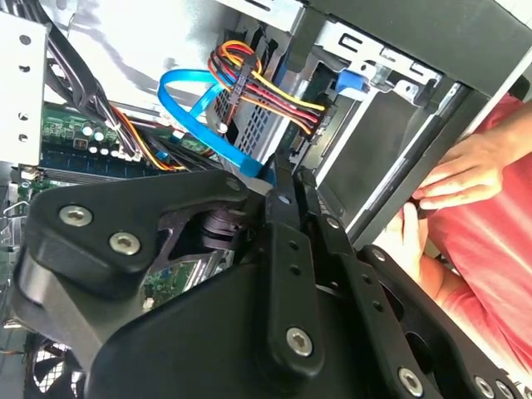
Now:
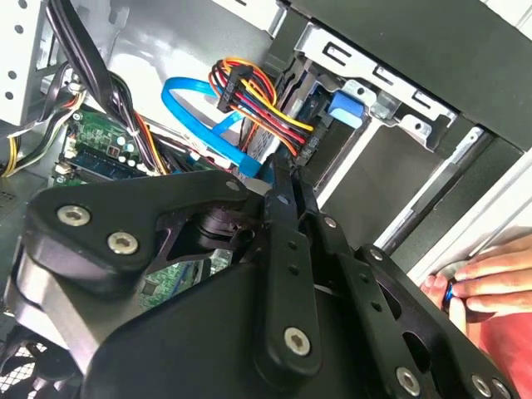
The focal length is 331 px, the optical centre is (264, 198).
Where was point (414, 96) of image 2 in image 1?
[411, 67]
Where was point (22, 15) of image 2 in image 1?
[26, 54]
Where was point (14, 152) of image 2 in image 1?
out of view
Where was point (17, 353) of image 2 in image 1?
[38, 358]
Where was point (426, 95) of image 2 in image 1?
[421, 64]
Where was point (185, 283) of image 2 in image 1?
hidden
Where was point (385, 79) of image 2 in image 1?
[389, 57]
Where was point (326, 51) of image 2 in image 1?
[341, 42]
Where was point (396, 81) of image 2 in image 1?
[397, 57]
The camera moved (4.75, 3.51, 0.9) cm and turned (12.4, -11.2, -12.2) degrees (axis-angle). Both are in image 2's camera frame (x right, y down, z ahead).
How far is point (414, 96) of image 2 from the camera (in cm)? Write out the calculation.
Same point in image 1: (411, 67)
Lens distortion: small
With the camera's turn undone = (411, 67) rotated by (-12.4, 11.2, 12.2) degrees = (506, 176)
Disparity in x = 506 − 414 = 92 px
Pixels from centre = 506 − 264 = 242 px
Depth = (focal length × move right − pixels from centre × move ahead) ÷ disparity = (331 × 4.75 − 242 × 0.9) ÷ 92 = (1572.25 − 217.8) ÷ 92 = 1354.45 ÷ 92 = 14.7 cm
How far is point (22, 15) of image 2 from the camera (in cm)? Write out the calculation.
Same point in image 1: (26, 54)
Lens distortion: small
With the camera's turn undone = (26, 54) rotated by (-12.4, 11.2, 12.2) degrees = (147, 110)
Disparity in x = 147 − 22 = 125 px
Pixels from centre = 147 − 264 = -117 px
Depth = (focal length × move right − pixels from centre × move ahead) ÷ disparity = (331 × 4.75 − (-117) × 0.9) ÷ 125 = (1572.25 − (-105.3)) ÷ 125 = 1677.55 ÷ 125 = 13.4 cm
